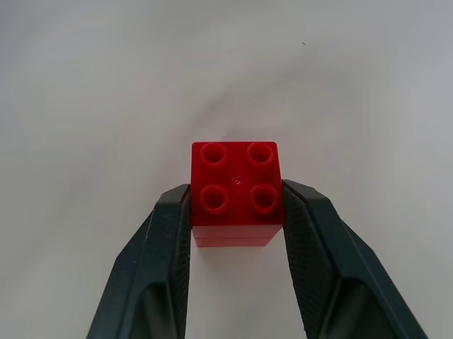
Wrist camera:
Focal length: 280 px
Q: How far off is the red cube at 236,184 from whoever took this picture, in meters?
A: ~0.090 m
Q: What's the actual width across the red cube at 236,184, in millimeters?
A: ~29 mm
